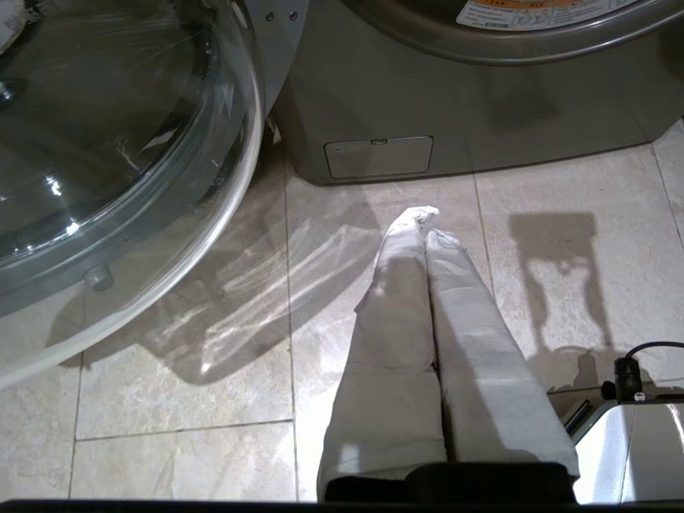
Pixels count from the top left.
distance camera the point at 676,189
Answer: Maybe 29.9 inches.
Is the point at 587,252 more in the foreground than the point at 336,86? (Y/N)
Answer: N
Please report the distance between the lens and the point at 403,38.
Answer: Its depth is about 18.8 inches.
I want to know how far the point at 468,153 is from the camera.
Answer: Around 28.6 inches.
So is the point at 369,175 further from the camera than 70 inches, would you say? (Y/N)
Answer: N
